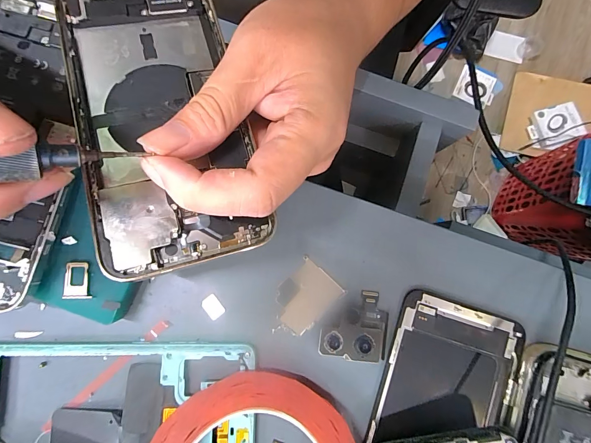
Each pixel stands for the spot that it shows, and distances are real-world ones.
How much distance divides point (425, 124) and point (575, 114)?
965 millimetres

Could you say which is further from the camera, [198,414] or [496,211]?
[496,211]

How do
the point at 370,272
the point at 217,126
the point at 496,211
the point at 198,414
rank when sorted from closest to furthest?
the point at 217,126 → the point at 198,414 → the point at 370,272 → the point at 496,211

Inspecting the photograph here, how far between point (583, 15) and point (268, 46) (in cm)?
138.8

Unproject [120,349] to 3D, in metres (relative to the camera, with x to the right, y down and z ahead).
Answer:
(-0.095, 0.070, 0.172)

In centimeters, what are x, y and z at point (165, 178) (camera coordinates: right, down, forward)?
(-5.2, -1.7, 12.5)

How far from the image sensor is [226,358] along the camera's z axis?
0.575ft

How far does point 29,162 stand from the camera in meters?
0.099

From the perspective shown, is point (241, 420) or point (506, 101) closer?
point (241, 420)

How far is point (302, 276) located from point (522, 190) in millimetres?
875

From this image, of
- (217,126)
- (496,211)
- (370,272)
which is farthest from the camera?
(496,211)

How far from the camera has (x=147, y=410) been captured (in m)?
0.170

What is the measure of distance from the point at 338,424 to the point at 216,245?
0.115m

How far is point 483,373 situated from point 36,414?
0.861 feet

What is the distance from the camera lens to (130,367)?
0.573ft

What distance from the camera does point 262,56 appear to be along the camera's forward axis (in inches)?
5.62

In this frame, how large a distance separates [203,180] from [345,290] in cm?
10.7

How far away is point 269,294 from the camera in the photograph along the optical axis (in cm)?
18.4

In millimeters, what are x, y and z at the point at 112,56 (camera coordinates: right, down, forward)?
(-94, -85, 162)

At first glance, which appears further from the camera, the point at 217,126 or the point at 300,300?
the point at 300,300

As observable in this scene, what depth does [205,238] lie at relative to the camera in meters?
0.147

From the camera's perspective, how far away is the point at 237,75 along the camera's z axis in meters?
0.141

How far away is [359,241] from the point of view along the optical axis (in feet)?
0.624
